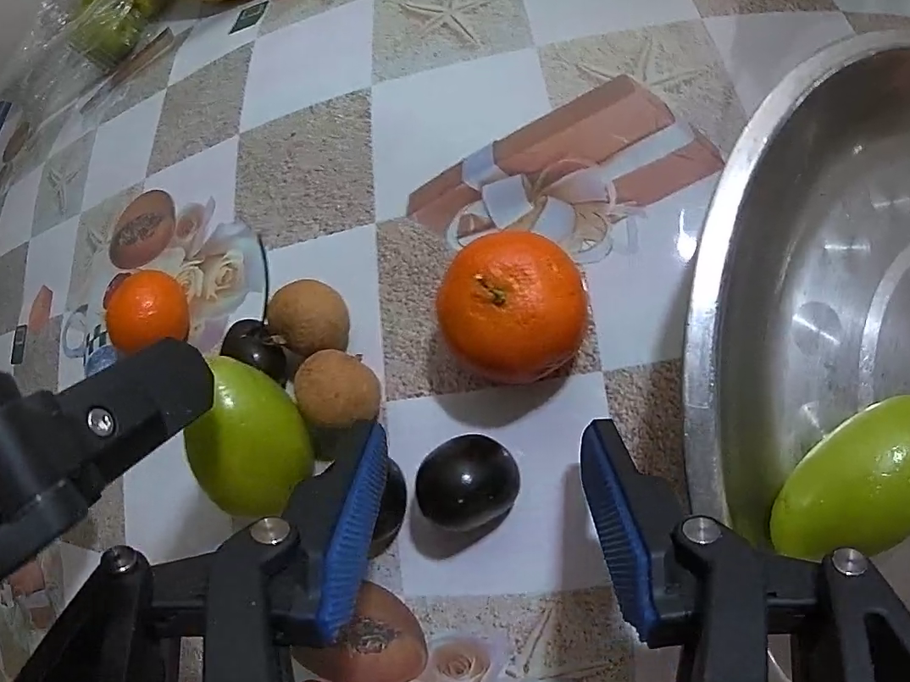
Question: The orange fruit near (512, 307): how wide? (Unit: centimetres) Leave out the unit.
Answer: 3.8

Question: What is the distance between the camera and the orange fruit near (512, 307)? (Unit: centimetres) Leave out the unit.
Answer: 12.2

